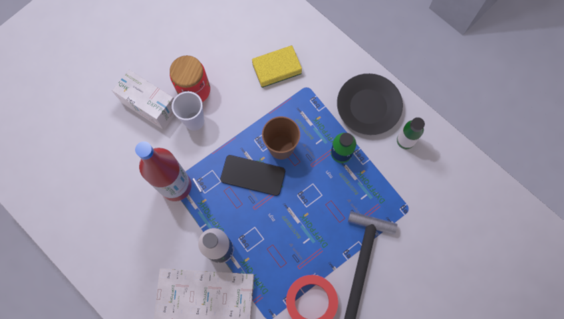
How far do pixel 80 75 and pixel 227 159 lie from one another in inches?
17.26

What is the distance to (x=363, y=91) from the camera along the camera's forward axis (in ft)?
4.341

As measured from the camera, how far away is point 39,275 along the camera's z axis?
1.979 m

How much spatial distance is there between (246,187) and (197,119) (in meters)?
0.195

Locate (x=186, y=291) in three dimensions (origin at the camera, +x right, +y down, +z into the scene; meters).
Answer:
(-0.209, 0.290, 1.169)

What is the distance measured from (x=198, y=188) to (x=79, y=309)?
1000 millimetres

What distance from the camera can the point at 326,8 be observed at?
2275mm

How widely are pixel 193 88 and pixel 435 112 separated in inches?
23.29

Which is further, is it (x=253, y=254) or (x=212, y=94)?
(x=212, y=94)

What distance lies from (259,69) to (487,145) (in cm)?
118.9

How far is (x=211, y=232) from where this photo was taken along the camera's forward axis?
1059mm

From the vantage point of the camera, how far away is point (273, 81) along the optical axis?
131.8 centimetres

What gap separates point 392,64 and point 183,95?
1218mm

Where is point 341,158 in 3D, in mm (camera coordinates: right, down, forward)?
(138, -2, 1239)

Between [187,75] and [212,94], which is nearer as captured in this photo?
[187,75]

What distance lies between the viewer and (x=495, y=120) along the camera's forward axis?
213.5 centimetres

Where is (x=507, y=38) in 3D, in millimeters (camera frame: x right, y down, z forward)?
(947, -509, 2233)

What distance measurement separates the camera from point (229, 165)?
4.163 ft

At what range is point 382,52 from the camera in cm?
221.8

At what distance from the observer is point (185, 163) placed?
1.279 m
